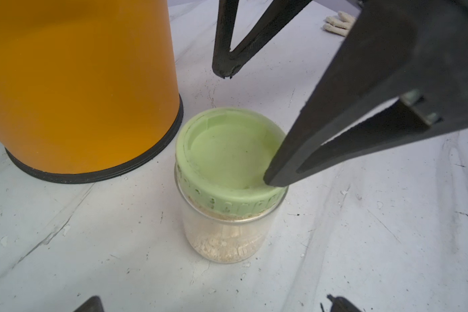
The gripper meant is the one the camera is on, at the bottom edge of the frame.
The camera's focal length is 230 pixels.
- How do I reposition the tool tip sideways and up or down so it's aimed at the jar @ column 229, row 141? Reply in plain English.
- You'd go 0.6 centimeters to the right and 4.3 centimeters up.
- if the hand moves 20 centimeters straight ahead, does it still fall short of the jar @ column 229, row 141
- Nope.
